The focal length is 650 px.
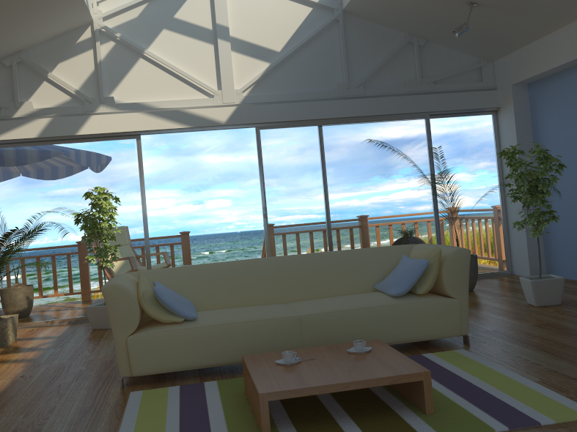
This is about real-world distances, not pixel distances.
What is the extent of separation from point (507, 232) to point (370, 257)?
345cm

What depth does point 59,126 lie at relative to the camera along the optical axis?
6.87m

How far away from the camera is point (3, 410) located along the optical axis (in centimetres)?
377

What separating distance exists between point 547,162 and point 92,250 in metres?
4.30

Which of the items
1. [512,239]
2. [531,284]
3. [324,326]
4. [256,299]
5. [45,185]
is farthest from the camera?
[512,239]

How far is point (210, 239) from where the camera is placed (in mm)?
13759

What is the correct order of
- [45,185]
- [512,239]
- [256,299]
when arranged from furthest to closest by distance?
[512,239], [45,185], [256,299]

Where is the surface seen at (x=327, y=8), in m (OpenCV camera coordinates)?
(0.45, -2.41, 7.46)

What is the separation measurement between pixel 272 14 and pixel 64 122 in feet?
8.55

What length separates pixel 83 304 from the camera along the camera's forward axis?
7028 mm

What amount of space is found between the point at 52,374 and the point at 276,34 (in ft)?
14.7

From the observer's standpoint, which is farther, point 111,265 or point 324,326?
point 111,265

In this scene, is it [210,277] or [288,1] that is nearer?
[210,277]

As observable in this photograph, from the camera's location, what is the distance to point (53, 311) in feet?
22.9

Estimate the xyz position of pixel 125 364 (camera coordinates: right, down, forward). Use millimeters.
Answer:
(-1004, 914, 4036)

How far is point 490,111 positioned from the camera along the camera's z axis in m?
7.78

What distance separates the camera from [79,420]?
136 inches

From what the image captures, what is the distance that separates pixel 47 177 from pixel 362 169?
349cm

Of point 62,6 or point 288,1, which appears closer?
point 62,6

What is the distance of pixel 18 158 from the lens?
6.92 m

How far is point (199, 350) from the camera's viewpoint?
4.05m

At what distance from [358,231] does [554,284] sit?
2.46m

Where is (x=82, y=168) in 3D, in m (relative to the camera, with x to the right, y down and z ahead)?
(-2.24, -0.51, 7.03)
